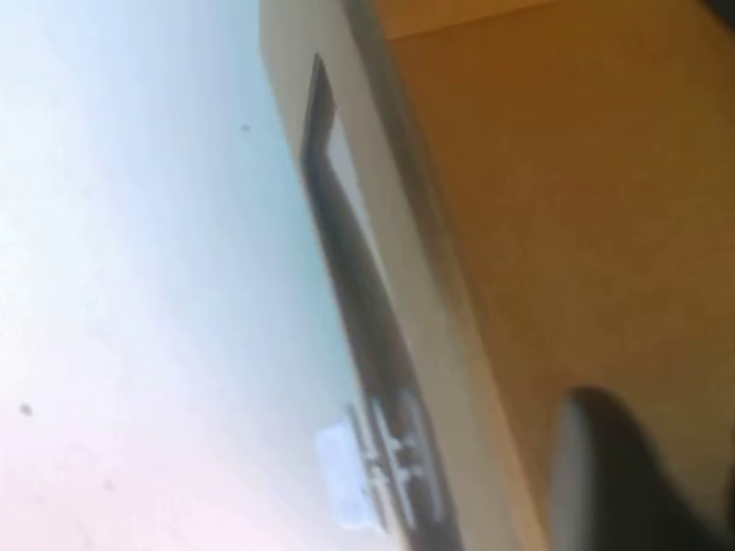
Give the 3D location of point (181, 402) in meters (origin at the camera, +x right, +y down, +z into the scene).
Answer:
(-0.082, 0.056, 0.403)

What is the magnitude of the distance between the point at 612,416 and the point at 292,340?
0.33 m

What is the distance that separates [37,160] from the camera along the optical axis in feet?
1.37

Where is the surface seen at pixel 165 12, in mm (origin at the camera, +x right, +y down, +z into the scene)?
(-100, -130, 453)

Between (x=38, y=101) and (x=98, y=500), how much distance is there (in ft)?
0.61

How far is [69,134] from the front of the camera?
424mm

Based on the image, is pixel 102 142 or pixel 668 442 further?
pixel 102 142

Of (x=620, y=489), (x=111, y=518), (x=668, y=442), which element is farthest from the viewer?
(x=111, y=518)

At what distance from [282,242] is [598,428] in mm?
339

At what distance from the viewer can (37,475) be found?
381 millimetres

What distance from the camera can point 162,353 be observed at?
407 mm

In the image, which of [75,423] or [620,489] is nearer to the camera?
[620,489]

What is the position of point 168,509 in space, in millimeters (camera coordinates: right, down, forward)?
(-85, 100, 390)

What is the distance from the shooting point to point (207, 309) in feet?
1.37

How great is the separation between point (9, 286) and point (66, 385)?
0.05m

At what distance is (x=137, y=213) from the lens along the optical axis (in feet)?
1.38

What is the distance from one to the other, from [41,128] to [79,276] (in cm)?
7.3

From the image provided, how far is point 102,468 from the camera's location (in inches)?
15.26

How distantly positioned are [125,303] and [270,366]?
0.232 feet

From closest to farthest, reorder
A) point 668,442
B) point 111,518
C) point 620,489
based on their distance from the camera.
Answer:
1. point 620,489
2. point 668,442
3. point 111,518

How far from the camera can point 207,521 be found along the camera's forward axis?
0.39 m

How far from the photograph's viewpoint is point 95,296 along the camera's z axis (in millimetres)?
406

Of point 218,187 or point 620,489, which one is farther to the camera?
point 218,187
